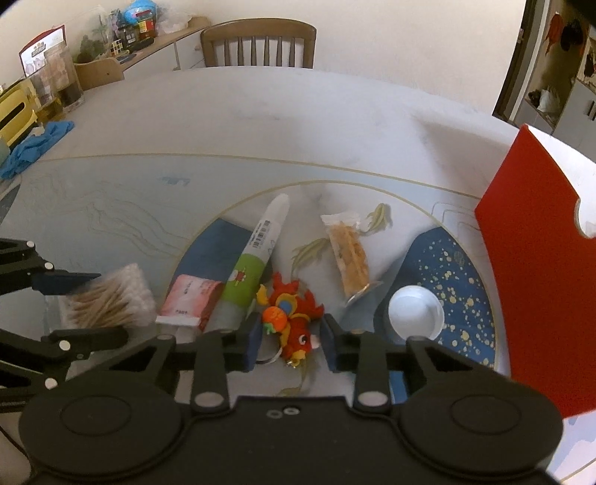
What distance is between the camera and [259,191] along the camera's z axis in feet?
0.772

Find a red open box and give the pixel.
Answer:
(539, 276)

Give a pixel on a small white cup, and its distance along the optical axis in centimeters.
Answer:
(415, 311), 16.0 centimeters

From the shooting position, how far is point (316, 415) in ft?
0.176

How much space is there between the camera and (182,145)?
28.1 centimetres

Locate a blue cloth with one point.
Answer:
[33,149]

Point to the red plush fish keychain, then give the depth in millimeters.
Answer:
(294,317), 150 millimeters

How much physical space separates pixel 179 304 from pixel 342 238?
114 millimetres

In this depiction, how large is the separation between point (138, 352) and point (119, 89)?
2.034 feet

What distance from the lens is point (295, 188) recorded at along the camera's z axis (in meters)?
0.238

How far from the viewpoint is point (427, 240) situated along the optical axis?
0.208 meters

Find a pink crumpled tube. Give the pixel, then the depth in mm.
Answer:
(190, 302), 147 mm

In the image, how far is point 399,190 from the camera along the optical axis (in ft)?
0.787

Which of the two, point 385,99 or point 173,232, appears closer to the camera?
point 173,232

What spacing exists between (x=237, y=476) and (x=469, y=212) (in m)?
0.277

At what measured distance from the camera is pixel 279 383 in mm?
148

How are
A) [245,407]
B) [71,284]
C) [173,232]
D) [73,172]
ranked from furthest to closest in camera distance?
[73,172] → [173,232] → [71,284] → [245,407]

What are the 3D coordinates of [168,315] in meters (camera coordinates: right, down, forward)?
(-0.069, 0.033, 0.142)

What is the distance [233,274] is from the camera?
0.553 ft

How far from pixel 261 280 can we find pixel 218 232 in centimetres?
5.6

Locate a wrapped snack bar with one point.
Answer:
[348, 250]

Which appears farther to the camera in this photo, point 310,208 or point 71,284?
point 310,208

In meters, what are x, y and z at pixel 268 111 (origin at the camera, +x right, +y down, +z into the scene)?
(-0.029, -0.184, 0.322)
